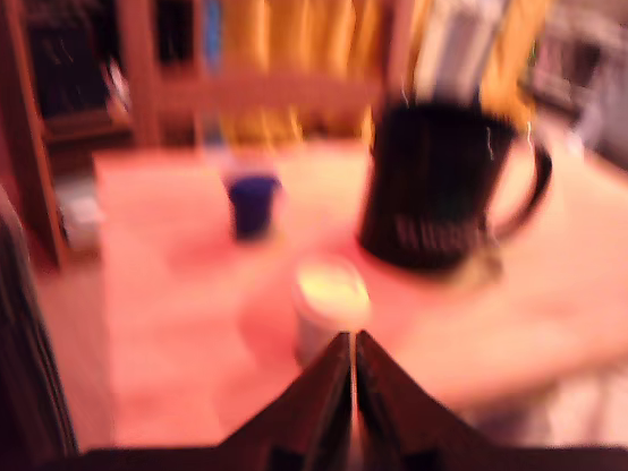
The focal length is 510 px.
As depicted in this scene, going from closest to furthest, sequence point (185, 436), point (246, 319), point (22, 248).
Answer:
point (185, 436)
point (246, 319)
point (22, 248)

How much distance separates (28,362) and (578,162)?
70.5cm

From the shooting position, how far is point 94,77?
4.085 ft

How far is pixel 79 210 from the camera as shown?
4.388 ft

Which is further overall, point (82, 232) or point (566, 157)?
point (82, 232)

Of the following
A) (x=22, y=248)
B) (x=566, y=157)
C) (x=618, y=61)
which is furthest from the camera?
(x=618, y=61)

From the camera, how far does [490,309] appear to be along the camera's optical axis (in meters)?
0.297

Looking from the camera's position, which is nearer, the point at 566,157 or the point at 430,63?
the point at 566,157

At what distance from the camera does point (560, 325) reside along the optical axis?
293 mm

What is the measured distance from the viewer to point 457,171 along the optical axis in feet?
0.913

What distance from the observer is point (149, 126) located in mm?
550

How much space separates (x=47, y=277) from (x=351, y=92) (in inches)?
39.46

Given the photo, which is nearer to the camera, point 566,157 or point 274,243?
point 274,243

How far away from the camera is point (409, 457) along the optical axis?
0.066 metres

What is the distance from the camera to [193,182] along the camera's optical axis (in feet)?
1.210

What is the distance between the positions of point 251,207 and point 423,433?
25.4cm

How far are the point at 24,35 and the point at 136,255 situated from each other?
105.2cm

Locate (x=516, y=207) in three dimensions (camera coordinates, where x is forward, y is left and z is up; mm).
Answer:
(401, -160, 22)

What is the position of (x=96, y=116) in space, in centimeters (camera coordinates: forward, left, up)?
(129.7, 53.9, 29.8)

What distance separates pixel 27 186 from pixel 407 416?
1537mm

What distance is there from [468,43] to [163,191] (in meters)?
2.509

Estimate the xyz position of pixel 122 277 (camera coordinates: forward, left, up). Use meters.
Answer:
(0.282, 0.103, -0.023)

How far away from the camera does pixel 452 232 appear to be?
30.5cm
